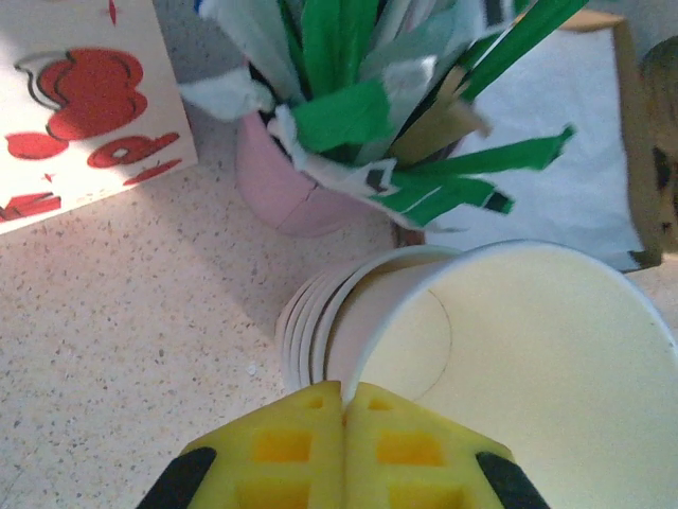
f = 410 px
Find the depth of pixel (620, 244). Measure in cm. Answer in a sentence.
The camera is 34.5 centimeters from pixel (620, 244).
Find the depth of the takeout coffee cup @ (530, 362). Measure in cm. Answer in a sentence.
The camera is 13.5 centimeters from the takeout coffee cup @ (530, 362).
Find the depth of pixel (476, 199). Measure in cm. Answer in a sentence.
The camera is 11.6 centimeters from pixel (476, 199).
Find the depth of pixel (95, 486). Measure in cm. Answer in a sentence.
The camera is 27.1 centimeters from pixel (95, 486).
